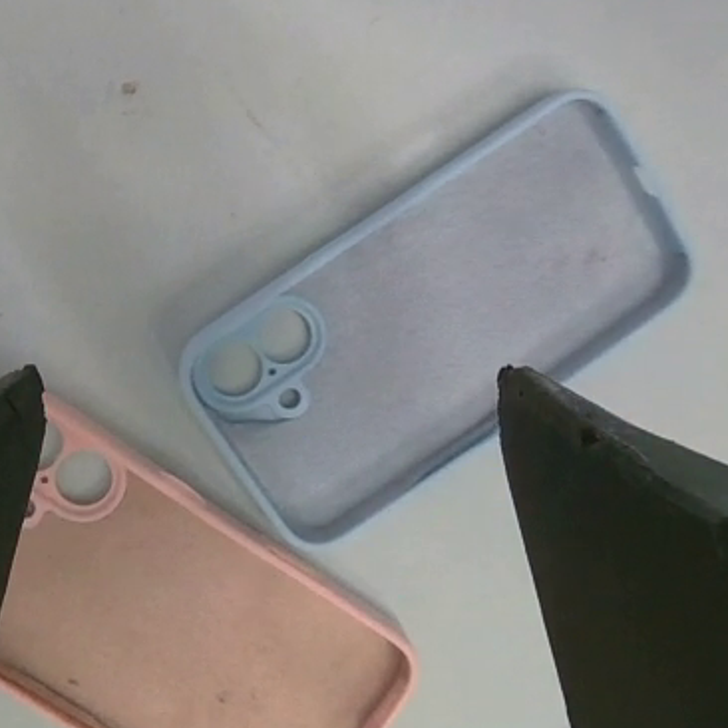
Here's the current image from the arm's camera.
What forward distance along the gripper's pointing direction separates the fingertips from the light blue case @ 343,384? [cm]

4.5 centimeters.

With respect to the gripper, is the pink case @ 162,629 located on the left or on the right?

Left!

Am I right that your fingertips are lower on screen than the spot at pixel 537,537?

No.

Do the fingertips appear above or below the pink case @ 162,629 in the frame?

In the frame, the fingertips are above the pink case @ 162,629.

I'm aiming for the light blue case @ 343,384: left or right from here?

Pretty sure it's right.

